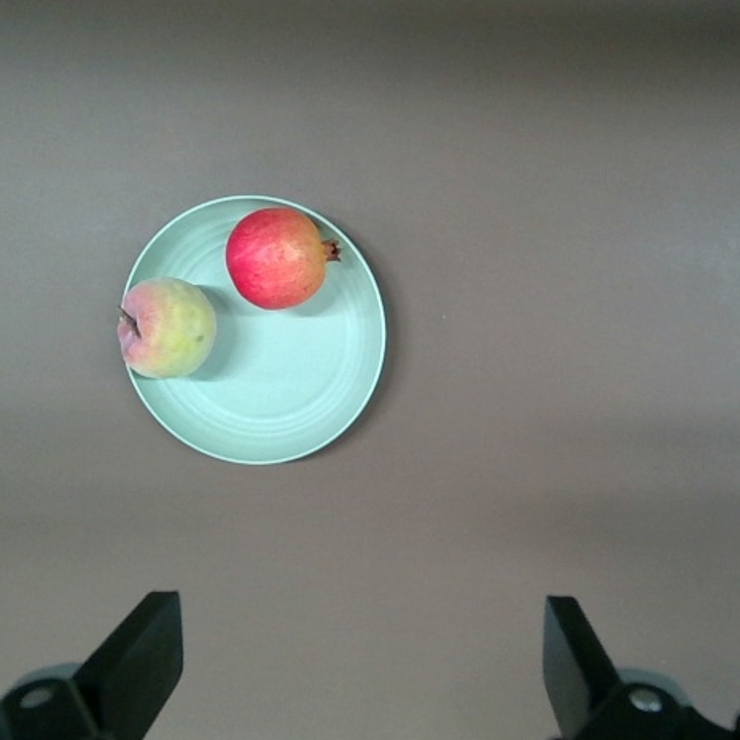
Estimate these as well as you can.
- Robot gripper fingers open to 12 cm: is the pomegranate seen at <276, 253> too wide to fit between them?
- No
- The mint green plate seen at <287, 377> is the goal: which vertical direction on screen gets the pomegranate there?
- Down
